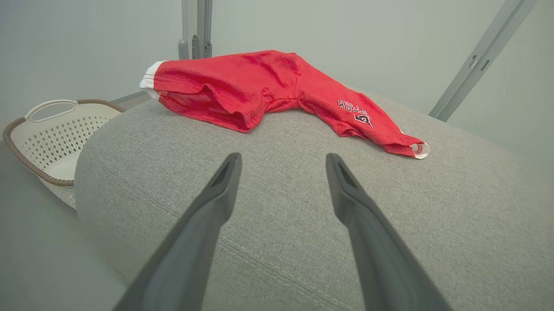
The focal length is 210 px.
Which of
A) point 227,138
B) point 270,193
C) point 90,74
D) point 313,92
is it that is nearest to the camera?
point 270,193

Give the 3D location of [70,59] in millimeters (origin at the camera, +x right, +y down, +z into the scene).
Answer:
(-567, -250, 546)

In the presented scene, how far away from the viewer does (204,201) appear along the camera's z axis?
0.080m

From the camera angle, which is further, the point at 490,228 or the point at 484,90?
the point at 484,90

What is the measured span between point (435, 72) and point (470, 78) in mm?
107

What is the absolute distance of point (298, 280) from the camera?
0.539ft

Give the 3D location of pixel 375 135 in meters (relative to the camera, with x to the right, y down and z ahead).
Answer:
(0.128, -0.019, 0.275)

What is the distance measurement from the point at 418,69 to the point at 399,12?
7.42 inches

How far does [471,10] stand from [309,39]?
18.05 inches

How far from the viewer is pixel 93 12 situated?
0.533 metres

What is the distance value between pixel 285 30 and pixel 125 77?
0.576m

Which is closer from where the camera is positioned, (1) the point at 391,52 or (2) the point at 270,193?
(2) the point at 270,193

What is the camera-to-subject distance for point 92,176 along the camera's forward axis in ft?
0.660

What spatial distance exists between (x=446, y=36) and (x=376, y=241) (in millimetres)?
791

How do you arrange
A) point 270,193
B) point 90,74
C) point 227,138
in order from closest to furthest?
point 270,193 < point 227,138 < point 90,74

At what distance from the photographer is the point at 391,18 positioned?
0.616m

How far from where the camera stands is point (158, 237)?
183mm

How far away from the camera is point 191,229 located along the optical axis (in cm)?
6.9

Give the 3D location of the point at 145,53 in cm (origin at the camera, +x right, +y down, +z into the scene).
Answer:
(-45.5, -33.5, 71.0)

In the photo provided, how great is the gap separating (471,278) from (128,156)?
1.102ft

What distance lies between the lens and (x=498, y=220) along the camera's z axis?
0.227 metres

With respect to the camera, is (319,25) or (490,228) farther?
(319,25)

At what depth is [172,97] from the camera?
25.2cm
